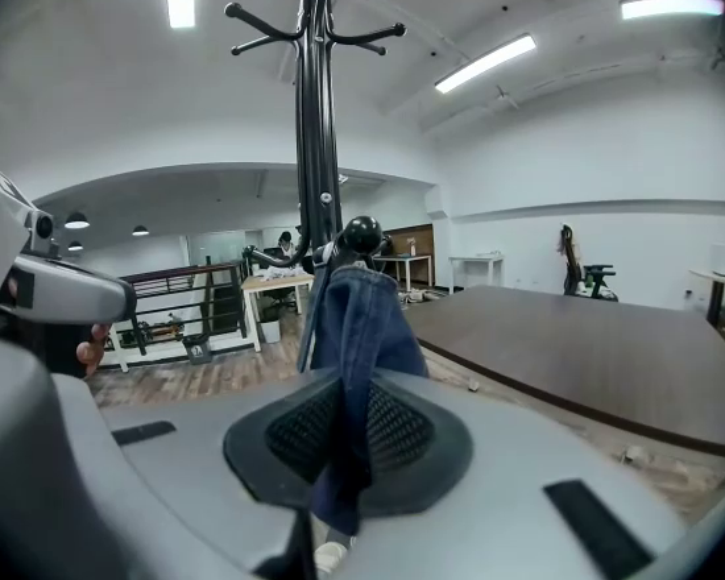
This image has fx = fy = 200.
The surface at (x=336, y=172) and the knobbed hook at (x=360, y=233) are 0.14 m apart.
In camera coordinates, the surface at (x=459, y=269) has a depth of 3.73 m.
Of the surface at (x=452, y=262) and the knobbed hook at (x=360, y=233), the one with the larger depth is the surface at (x=452, y=262).
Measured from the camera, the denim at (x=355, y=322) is 0.10 m away.
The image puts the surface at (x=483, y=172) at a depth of 2.73 m.
